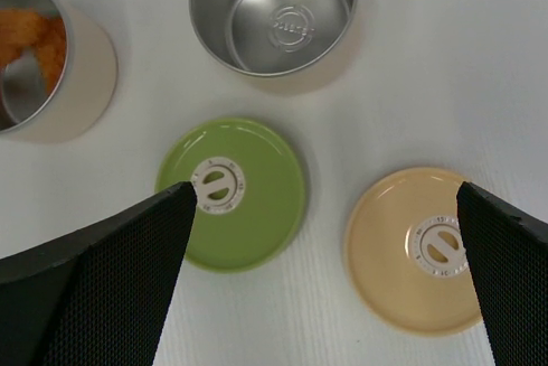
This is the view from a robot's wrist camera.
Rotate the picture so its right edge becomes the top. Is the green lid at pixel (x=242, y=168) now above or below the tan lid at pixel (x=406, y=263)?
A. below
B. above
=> A.
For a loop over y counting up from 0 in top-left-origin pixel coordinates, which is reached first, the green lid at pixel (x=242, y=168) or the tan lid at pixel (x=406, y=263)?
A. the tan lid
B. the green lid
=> B.
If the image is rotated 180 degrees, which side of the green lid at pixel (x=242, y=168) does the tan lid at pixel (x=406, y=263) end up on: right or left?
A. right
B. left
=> B.
